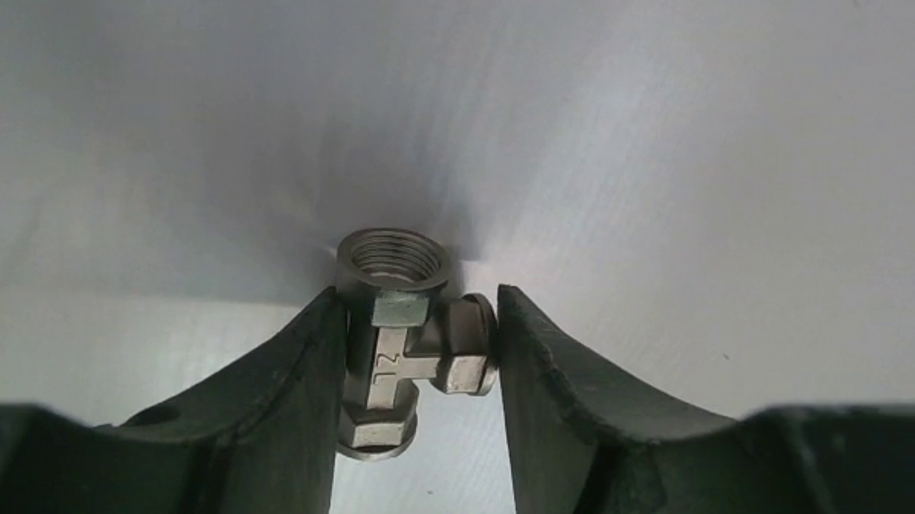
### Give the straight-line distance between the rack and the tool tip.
No rack in view, so I can't say.

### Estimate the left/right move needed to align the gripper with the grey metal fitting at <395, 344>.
Lining my fingers up with the grey metal fitting at <395, 344> takes a sideways move of 0.6 centimetres to the left.

